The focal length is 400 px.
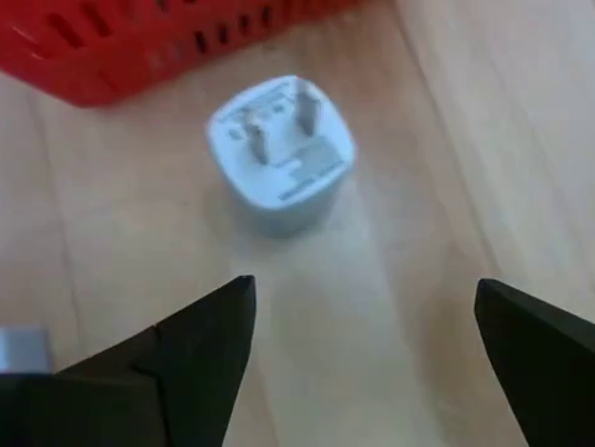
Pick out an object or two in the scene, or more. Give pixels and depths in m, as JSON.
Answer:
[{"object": "white plug adapter", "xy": [283, 152], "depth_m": 0.092}]

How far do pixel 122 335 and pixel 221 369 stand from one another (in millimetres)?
49

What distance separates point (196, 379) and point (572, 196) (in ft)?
0.43

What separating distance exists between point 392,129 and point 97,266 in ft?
0.33

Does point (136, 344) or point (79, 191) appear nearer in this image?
point (136, 344)

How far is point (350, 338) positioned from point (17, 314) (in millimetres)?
94

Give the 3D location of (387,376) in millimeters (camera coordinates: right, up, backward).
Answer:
(27, -45, -117)

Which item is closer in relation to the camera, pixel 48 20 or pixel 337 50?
pixel 48 20

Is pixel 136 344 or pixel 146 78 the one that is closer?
pixel 136 344

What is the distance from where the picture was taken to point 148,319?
4.68 inches

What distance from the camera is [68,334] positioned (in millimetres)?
118

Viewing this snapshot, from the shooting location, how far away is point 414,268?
0.12 m

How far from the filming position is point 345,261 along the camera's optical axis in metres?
0.12

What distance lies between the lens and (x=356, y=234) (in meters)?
0.13

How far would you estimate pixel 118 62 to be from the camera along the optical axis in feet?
0.37

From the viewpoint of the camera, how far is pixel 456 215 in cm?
12.8

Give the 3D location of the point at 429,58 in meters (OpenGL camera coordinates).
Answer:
(0.047, 0.058, -0.140)

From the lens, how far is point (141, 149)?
0.13 metres
